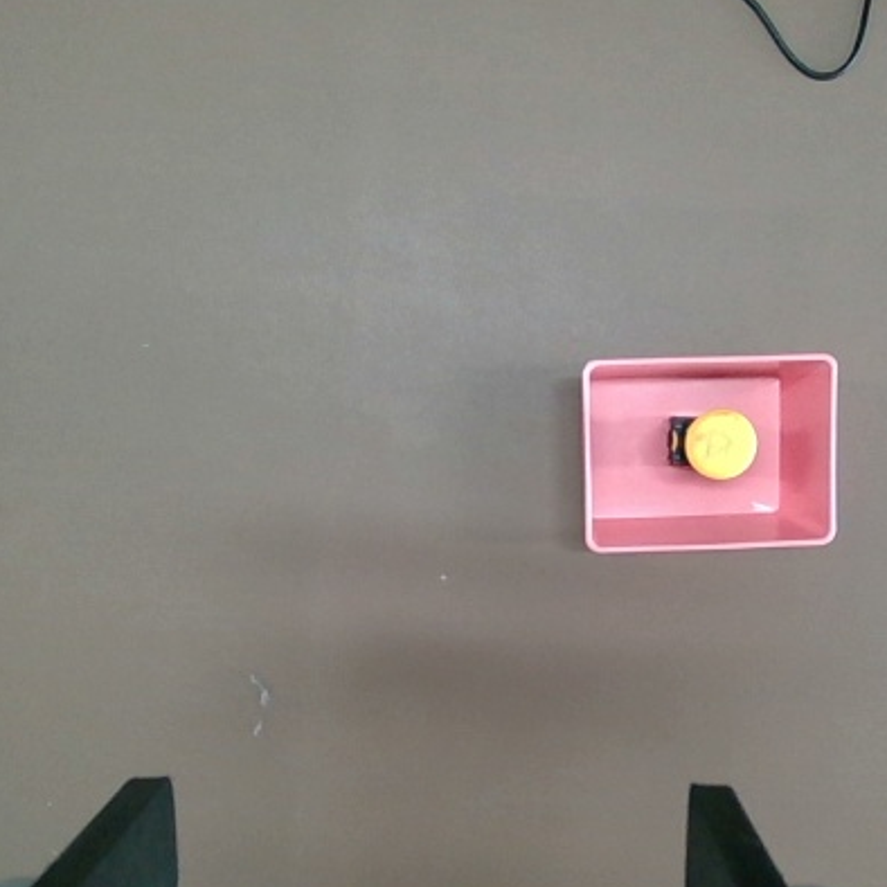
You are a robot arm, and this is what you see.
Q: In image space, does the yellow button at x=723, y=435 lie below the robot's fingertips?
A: No
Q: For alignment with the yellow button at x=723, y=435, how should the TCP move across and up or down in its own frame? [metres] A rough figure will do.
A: Right: 0.14 metres, then up: 0.05 metres
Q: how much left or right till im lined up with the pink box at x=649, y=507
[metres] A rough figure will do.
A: Right: 0.11 metres
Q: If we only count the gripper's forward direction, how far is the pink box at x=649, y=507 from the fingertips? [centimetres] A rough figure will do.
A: 41 centimetres
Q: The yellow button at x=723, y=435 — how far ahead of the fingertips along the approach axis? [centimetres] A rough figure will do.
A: 33 centimetres
